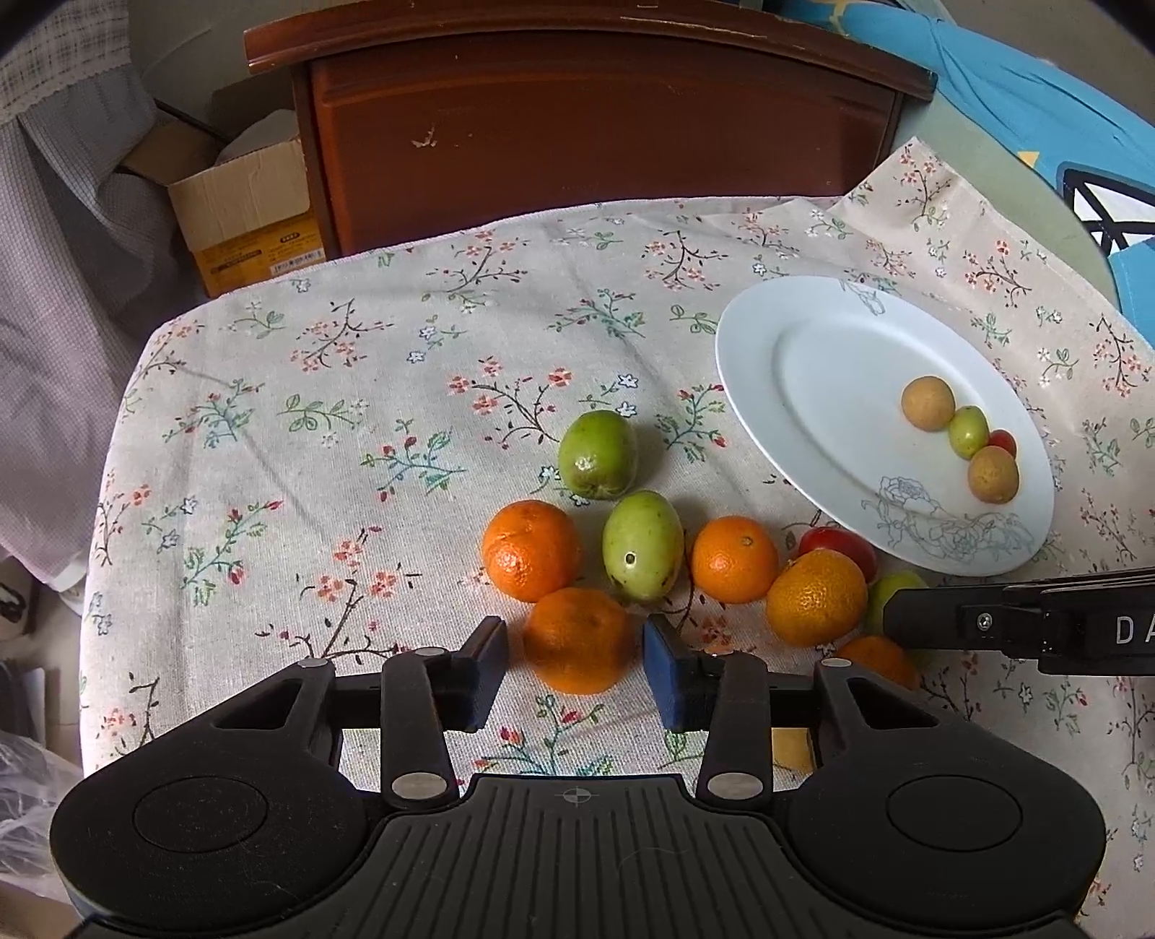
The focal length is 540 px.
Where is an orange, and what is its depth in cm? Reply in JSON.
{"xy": [531, 546], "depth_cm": 16.3}
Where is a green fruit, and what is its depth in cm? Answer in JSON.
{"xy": [643, 539], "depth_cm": 16.7}
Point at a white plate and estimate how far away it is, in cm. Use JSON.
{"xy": [816, 357], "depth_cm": 25.6}
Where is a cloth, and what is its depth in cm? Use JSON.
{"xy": [323, 438], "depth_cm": 21.3}
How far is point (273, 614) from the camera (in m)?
0.165
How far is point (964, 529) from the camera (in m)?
0.191
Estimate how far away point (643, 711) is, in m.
0.156
